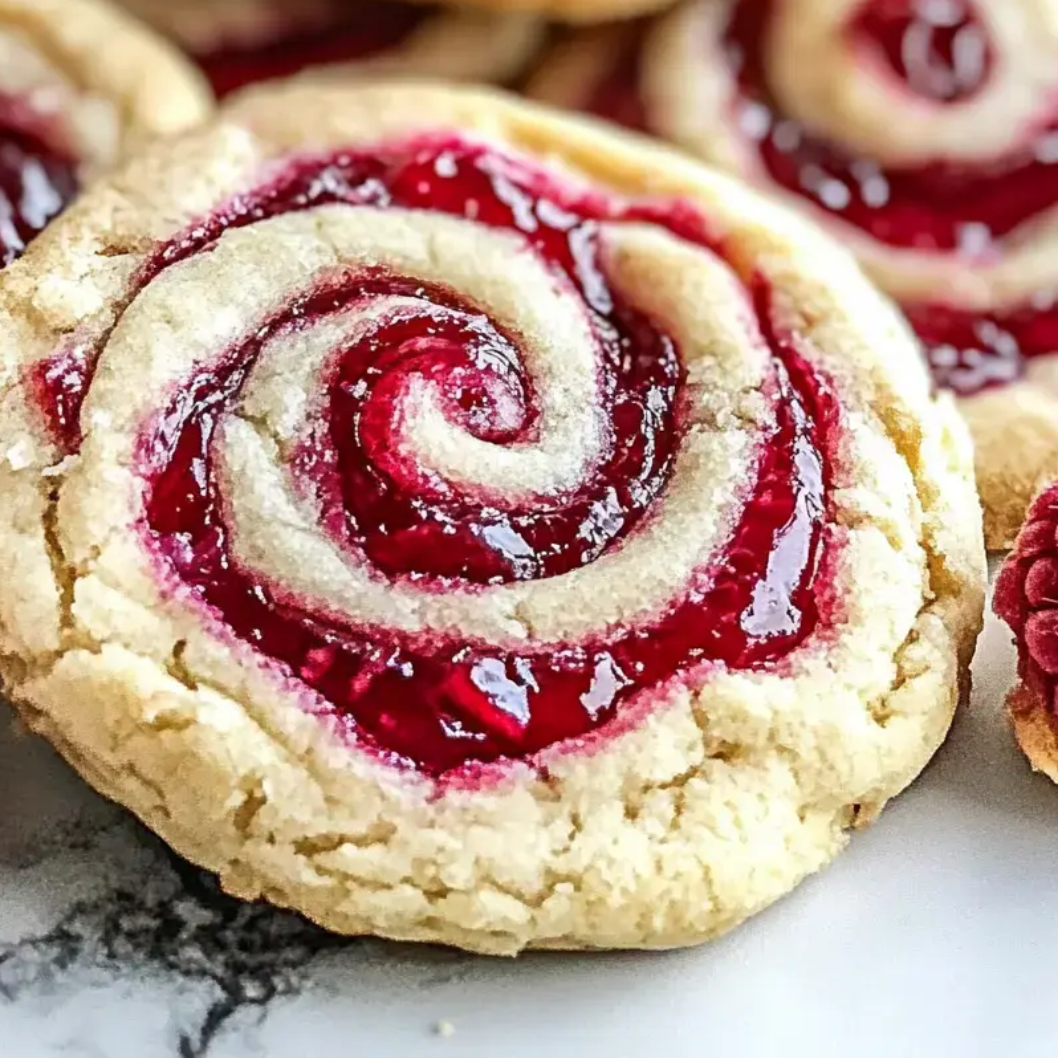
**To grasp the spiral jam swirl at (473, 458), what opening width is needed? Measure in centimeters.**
5.4

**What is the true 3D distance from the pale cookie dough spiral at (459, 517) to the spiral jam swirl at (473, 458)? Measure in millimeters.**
4

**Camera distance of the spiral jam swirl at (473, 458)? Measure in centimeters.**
20.9

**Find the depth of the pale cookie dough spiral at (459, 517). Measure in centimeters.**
20.7

